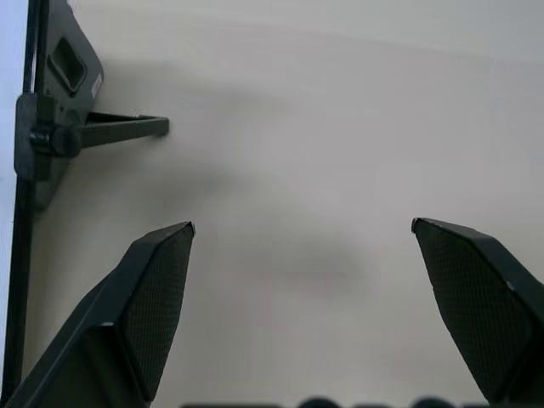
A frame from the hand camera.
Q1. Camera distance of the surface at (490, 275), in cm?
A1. 6.7 centimetres

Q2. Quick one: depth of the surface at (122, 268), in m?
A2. 0.069 metres

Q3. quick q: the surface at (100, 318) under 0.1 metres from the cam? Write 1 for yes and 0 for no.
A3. 1

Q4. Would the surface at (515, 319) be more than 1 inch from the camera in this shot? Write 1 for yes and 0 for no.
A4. 1

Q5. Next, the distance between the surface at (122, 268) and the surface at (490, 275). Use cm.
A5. 7.5 centimetres

